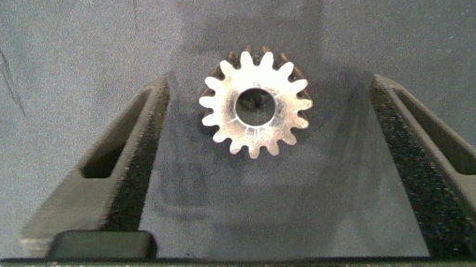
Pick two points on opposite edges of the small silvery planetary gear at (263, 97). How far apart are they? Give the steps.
Real size ~ 4.0 cm
Edges: (216, 142), (294, 68)
Size in pixels = sqrt((294 - 216)**2 + (142 - 68)**2) = 108 px
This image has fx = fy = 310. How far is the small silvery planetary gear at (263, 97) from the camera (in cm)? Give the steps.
Distance = focal length * real size / size in pixels = 310 * 4.0 / 108 = 11.5 cm
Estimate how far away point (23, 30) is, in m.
0.134
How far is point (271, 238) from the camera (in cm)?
15.7
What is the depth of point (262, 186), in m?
0.149
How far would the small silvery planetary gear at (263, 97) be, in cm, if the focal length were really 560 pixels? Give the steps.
Distance = focal length * real size / size in pixels = 560 * 4.0 / 108 = 20.7 cm
